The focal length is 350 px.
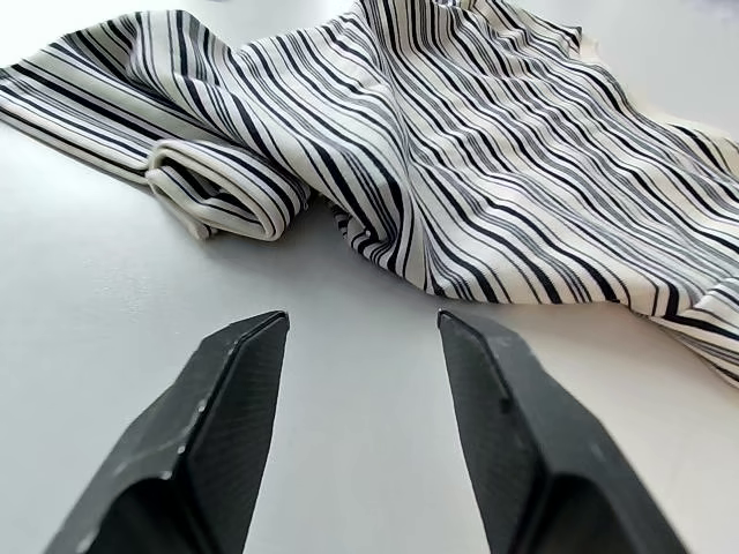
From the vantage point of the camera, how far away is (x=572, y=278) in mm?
168

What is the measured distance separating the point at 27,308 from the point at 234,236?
85 mm

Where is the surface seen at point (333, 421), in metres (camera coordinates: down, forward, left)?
(0.046, 0.132, 0.013)

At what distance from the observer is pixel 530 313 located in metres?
0.170

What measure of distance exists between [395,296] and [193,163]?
0.104 m

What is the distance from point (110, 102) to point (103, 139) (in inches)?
0.96

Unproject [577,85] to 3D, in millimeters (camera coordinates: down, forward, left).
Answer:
(-170, 281, -169)

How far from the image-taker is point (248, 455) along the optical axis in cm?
7.1

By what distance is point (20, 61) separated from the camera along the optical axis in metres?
0.193

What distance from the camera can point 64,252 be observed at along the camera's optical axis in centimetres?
15.3

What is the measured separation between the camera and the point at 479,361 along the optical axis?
7.0 centimetres

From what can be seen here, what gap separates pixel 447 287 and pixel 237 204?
10.2 cm

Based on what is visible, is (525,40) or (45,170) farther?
(525,40)

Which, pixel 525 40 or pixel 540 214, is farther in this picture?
pixel 525 40

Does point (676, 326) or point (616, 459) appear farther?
point (676, 326)

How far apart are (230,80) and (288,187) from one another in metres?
0.090

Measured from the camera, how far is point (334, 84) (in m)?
0.194

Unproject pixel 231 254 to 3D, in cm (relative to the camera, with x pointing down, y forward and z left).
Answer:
(-2.0, 16.2, 6.3)

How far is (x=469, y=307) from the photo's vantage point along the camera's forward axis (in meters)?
0.166

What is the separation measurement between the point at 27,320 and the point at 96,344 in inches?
1.22

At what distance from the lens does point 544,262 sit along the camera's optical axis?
0.170 metres

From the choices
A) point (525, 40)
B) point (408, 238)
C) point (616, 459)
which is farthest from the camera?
point (525, 40)

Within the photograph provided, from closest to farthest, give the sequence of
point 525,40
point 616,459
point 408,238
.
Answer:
point 616,459 < point 408,238 < point 525,40
